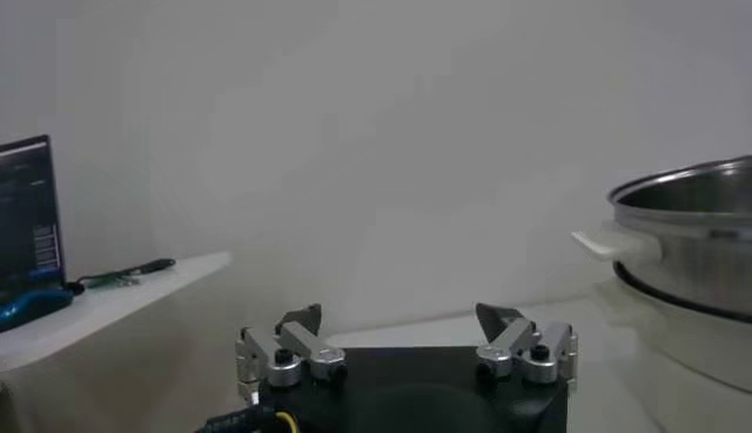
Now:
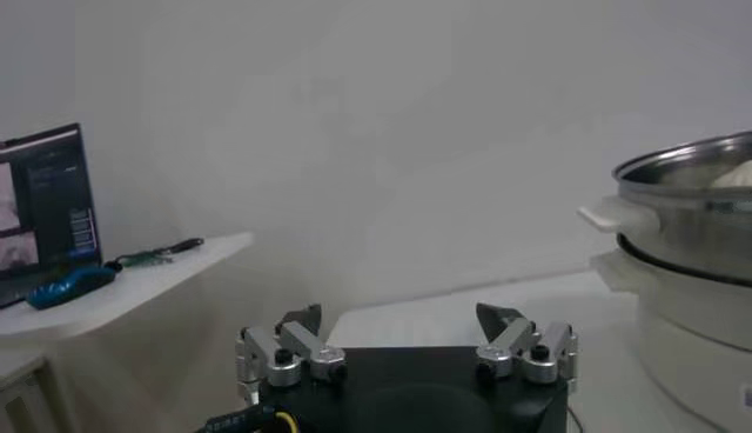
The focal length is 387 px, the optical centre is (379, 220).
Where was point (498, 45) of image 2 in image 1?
[488, 64]
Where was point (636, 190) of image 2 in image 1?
[633, 215]
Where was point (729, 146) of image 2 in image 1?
[729, 170]
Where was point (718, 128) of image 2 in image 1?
[713, 153]
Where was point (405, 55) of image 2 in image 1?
[393, 73]
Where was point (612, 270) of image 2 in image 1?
[609, 302]
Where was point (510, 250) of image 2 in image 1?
[501, 275]
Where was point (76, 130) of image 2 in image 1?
[45, 142]
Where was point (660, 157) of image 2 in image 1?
[658, 180]
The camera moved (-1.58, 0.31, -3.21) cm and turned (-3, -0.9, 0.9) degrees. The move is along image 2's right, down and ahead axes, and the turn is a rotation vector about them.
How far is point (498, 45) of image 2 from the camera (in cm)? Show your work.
Match in image 1: (488, 64)
Lens distortion: small
Without the rotation = (488, 64) rotated by (3, 0.9, -0.9) degrees = (495, 37)
Disparity in y = 37 - 45 = -8 px, too small to triangulate
Depth by eye: about 64.7 cm
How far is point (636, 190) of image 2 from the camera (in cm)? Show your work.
Match in image 1: (633, 215)
Lens distortion: small
Without the rotation = (633, 215) rotated by (3, 0.9, -0.9) degrees = (642, 190)
Disparity in x = 642 - 636 = 6 px, too small to triangulate
Depth by eye: about 33.7 cm
